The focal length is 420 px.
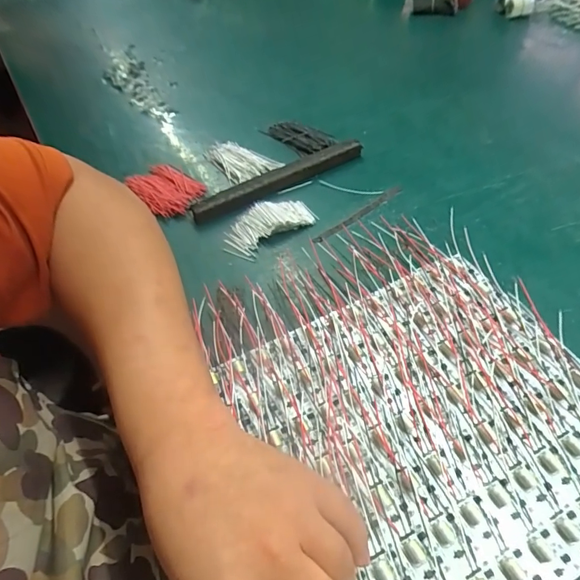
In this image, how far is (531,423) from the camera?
0.29 meters

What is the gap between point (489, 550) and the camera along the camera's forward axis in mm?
243

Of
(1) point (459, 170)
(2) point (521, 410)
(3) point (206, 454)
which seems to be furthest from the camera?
(1) point (459, 170)

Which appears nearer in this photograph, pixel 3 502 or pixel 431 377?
pixel 3 502

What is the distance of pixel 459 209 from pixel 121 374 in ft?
1.34

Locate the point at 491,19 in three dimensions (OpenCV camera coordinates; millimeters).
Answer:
(455, -608, 970)

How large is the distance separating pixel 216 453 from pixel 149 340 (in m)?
0.08

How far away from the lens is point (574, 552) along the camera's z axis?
9.40 inches

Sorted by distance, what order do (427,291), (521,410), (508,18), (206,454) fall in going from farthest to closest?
(508,18) → (427,291) → (521,410) → (206,454)

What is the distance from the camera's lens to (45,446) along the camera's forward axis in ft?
0.87

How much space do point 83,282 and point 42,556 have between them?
0.558 ft

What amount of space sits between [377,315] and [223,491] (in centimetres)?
21.5

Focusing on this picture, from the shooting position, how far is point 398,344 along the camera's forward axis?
13.62 inches

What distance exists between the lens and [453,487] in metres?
0.27

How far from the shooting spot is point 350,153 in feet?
1.87

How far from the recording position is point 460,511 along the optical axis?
0.848ft

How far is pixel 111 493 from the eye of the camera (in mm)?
302

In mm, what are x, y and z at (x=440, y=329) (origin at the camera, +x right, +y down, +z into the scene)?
(129, 34, 353)

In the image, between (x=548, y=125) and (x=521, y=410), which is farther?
(x=548, y=125)

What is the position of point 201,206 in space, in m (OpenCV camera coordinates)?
(-0.105, -0.098, 0.510)

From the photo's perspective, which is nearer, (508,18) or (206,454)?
(206,454)

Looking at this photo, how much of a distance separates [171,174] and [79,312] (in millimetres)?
350

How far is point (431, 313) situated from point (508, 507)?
0.16m
